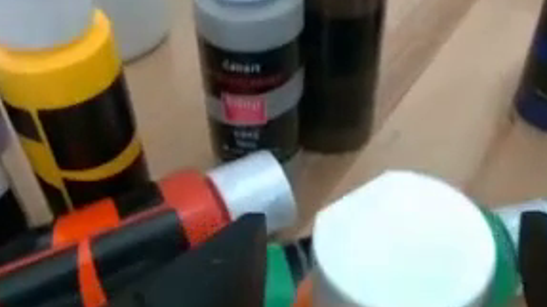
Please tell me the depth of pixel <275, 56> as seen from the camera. 18.4 cm, roughly.
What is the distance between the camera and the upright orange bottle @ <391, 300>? Its depth is about 8.1 cm.
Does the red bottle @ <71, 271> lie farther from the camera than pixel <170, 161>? No.
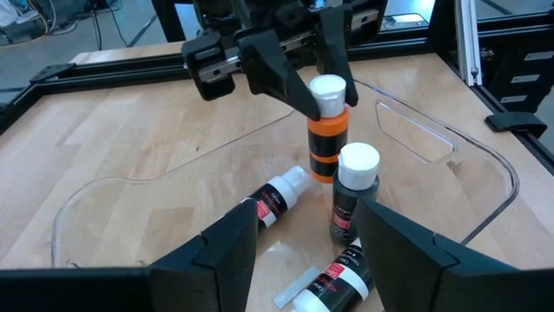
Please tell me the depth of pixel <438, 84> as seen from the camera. 40.7 cm, roughly.
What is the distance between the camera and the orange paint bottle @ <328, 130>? Its depth is about 19.1 cm.
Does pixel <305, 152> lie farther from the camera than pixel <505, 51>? No.
